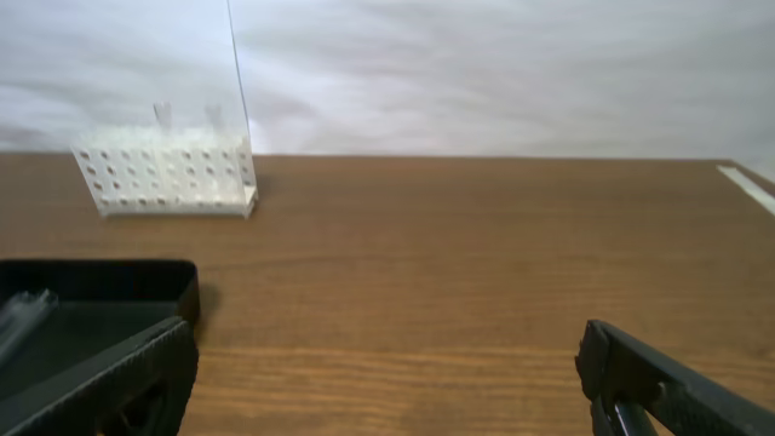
What's the lateral misalignment of the white perforated rack at [158, 170] relative to the jaws? Use a full sentence. -> The sideways correction needed to align the end effector with the white perforated rack at [158, 170] is 27.8 cm to the left.
Estimate how much forward motion is left before the fingertips draw level with the white perforated rack at [158, 170]. Use a full sentence. -> The white perforated rack at [158, 170] lies ahead of the gripper tips, along the gripper axis, by 31.3 cm.
